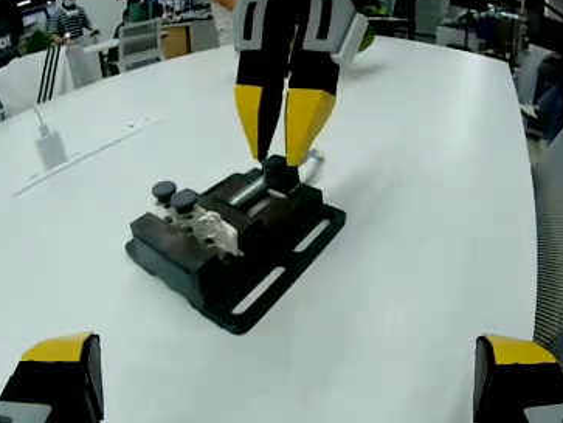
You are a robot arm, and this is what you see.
pixel x=188, y=8 or the vise at x=231, y=244 farther away = Pixel x=188, y=8
dist pixel x=275, y=290 to pixel x=345, y=140 = 277 mm
